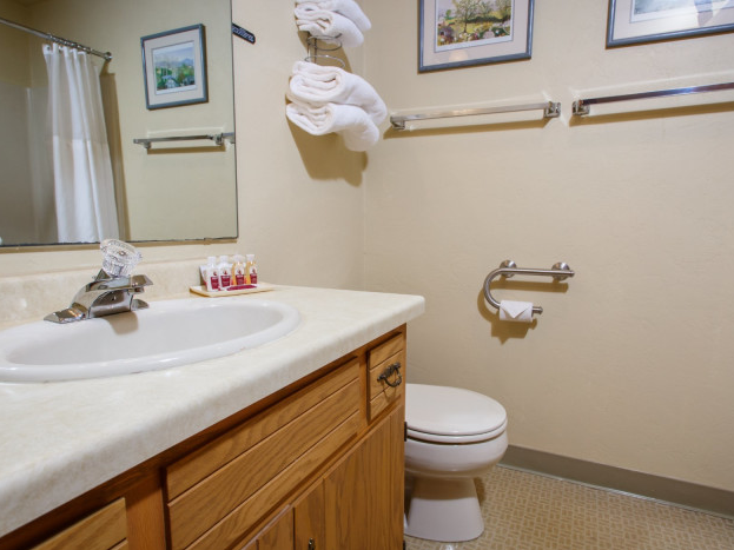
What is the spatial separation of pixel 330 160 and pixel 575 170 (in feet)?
2.93

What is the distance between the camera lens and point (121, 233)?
36.2 inches

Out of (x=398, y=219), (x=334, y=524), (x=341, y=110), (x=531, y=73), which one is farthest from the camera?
(x=398, y=219)

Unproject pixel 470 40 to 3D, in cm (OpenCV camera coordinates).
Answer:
(40, -89, 153)

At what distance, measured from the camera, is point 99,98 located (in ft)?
2.83

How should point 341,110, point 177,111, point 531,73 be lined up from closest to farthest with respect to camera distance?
point 177,111 → point 341,110 → point 531,73

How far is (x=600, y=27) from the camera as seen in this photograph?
1348 millimetres

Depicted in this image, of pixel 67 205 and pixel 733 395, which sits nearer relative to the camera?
pixel 67 205

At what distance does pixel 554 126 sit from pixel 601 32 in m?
0.33

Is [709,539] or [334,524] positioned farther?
[709,539]

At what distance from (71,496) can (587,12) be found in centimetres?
178

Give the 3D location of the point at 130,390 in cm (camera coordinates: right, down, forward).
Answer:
(-25, 12, 45)

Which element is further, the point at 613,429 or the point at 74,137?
the point at 613,429

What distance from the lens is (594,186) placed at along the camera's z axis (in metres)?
1.40

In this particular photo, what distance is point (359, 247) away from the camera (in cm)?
180

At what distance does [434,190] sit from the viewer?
1660 mm

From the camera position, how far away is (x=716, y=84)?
3.85 ft

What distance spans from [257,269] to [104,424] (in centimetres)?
87

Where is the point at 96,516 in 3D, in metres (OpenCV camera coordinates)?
(-0.23, 0.21, 0.37)

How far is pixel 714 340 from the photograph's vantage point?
1295mm

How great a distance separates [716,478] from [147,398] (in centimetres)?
180

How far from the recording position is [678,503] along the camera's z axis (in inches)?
55.1

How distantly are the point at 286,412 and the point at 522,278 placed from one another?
121cm
